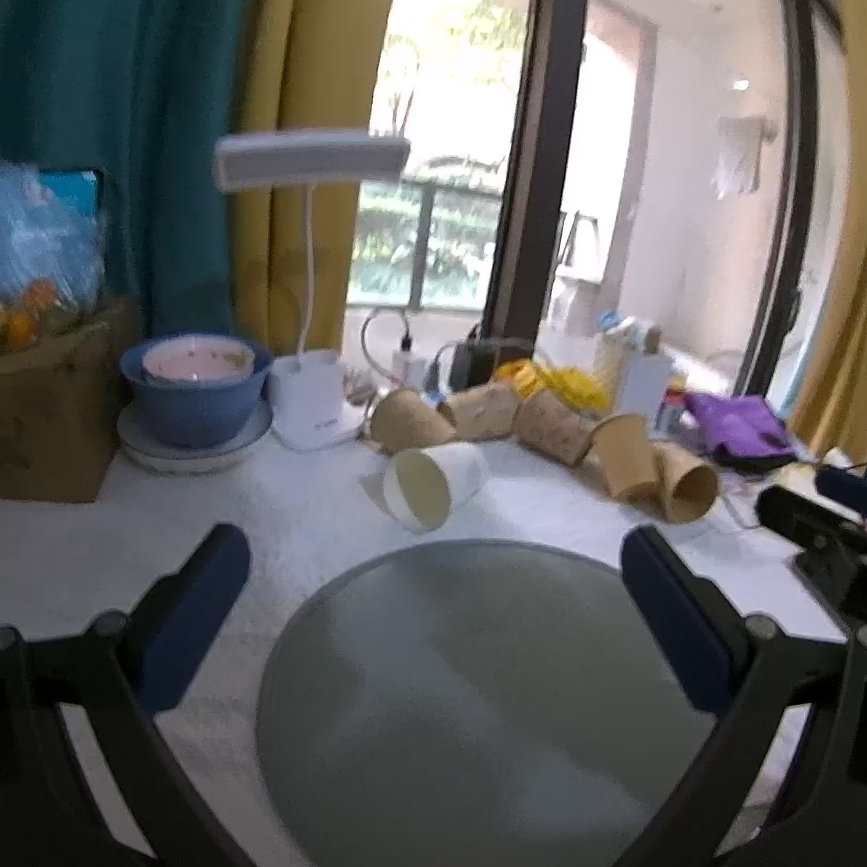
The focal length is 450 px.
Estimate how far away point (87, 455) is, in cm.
30.0
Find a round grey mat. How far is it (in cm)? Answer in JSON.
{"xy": [480, 699], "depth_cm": 22.6}
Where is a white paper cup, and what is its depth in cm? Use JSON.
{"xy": [436, 484], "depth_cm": 35.9}
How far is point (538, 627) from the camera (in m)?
0.29
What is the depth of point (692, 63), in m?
1.30
